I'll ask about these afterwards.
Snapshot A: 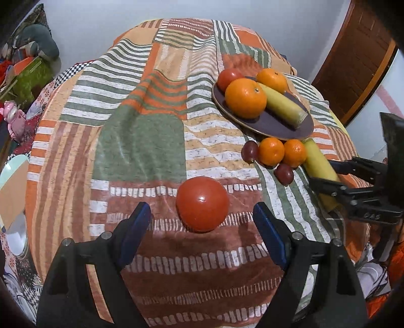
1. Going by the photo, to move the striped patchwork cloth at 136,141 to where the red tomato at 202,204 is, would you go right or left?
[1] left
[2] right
[2]
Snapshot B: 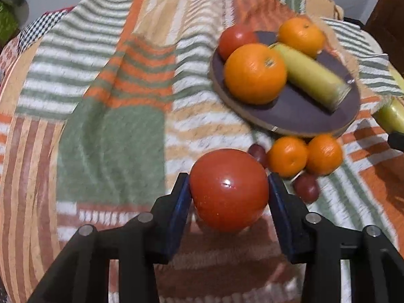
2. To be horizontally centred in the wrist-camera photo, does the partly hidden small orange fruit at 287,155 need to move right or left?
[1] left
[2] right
[1]
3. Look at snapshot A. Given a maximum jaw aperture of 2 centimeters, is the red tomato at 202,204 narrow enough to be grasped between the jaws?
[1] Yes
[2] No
[2]
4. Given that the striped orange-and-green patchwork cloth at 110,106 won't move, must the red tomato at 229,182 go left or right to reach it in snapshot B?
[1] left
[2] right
[1]
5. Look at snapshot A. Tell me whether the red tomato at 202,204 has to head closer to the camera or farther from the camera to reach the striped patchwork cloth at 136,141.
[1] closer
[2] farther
[2]
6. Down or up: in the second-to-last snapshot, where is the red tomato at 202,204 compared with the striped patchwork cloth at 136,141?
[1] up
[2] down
[2]
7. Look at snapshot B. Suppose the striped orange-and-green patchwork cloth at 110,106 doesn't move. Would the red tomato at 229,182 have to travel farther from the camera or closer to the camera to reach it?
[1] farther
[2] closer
[1]
